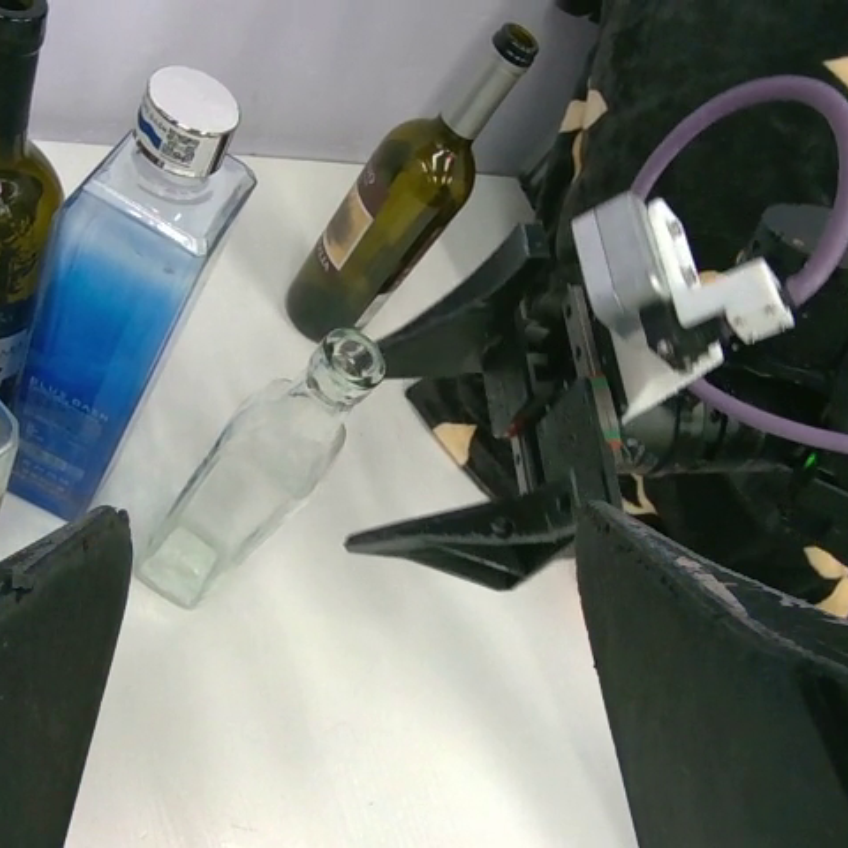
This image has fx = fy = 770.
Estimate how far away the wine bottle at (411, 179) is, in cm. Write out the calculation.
True span ≈ 7.2 cm
Edge pixels: (372, 154), (458, 210)
Span in the image = √((458 - 372)² + (210 - 154)²) = 103 px
Distance from the camera = focal length × true span / span in the image = 770 × 7.2 / 103 = 53.8 cm
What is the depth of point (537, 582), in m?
0.648
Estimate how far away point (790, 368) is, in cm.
30.7
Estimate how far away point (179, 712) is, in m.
0.465
